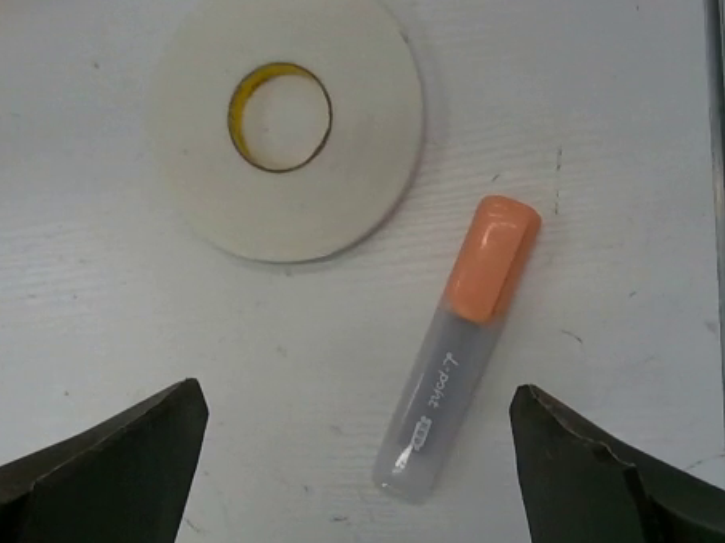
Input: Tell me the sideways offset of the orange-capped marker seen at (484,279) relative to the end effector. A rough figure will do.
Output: 4 centimetres right
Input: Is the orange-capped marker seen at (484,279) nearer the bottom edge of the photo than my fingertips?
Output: no
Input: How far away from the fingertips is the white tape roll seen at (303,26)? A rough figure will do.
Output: 16 centimetres
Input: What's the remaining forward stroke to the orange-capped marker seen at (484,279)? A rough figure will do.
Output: 7 centimetres
